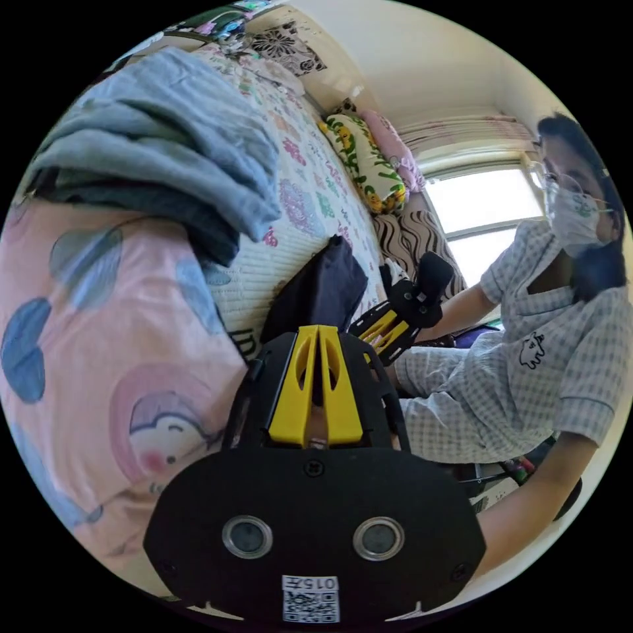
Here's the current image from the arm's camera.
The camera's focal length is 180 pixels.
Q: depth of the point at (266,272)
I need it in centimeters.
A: About 23.7 centimeters
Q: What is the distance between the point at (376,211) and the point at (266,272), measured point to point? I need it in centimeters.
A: About 118.9 centimeters
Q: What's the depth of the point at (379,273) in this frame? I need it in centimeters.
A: About 83.1 centimeters
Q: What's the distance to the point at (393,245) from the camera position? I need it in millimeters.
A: About 1057 millimeters
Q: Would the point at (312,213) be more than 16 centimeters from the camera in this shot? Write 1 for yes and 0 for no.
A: 1
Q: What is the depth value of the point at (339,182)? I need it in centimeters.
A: About 63.7 centimeters
